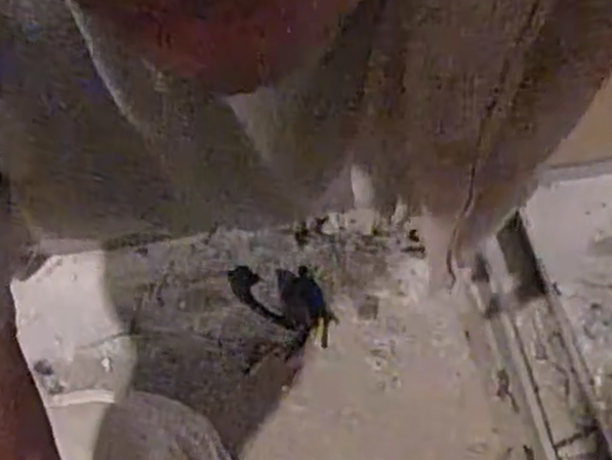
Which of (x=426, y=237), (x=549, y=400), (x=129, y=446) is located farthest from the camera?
(x=426, y=237)

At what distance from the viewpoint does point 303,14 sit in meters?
0.333

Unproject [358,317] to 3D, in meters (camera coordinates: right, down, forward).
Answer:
(0.039, 0.065, 0.577)

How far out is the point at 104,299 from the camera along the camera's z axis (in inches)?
22.54

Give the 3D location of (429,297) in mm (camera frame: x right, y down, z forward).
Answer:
(93, 51, 593)

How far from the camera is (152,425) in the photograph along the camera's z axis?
0.511 meters

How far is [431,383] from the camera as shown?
0.560m

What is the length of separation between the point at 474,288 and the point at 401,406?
109mm

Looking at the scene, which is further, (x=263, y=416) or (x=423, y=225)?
(x=423, y=225)

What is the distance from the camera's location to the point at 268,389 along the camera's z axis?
540 mm

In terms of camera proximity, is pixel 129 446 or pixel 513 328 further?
pixel 513 328

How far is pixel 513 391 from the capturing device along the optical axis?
55.7 cm

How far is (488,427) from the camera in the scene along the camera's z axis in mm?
545

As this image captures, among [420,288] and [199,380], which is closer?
[199,380]

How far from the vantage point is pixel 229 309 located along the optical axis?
571 mm

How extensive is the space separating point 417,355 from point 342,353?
0.056 meters

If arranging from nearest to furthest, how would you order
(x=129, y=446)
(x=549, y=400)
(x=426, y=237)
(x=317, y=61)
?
(x=317, y=61) < (x=129, y=446) < (x=549, y=400) < (x=426, y=237)

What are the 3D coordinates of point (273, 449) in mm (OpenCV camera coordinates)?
(-22, 147, 518)

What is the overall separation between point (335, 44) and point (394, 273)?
0.293 m

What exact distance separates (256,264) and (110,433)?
168mm

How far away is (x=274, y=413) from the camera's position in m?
0.531

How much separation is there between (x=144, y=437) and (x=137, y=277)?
13.0cm

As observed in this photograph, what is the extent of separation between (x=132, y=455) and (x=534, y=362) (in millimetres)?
291
